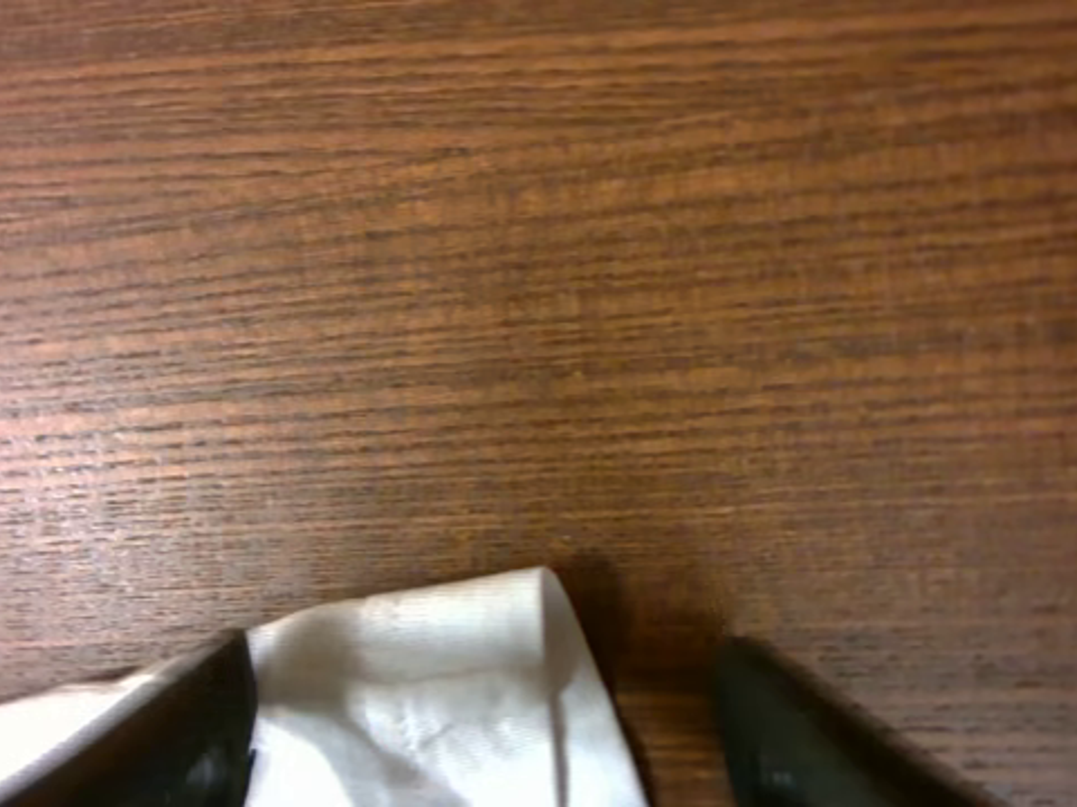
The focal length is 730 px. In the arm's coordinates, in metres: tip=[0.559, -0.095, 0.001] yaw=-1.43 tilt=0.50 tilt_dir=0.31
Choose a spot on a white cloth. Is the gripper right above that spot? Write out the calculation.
White cloth: pixel (436, 705)
Where the gripper would land: (505, 656)
Error right in the picture ≈ -0.009 m
Error up in the picture ≈ -0.007 m
Picture right, in the arm's axes = (cos(yaw), sin(yaw)) = (cos(-1.43), sin(-1.43)) = (0.140, -0.990)
Picture up, in the arm's axes = (-sin(yaw), cos(yaw)) = (0.990, 0.140)
Move = error right × picture right + error up × picture up = -0.009 × (0.140, -0.990) + (-0.007) × (0.990, 0.140) = (-0.008, 0.008) m
New position = tip + move = (0.559, -0.095) + (-0.008, 0.008) = (0.551, -0.087) m
Distance to move = √((-0.008)² + 0.008²) = 0.011 m
Lined up (within 0.02 m)? 0.011 < 0.02, so yes
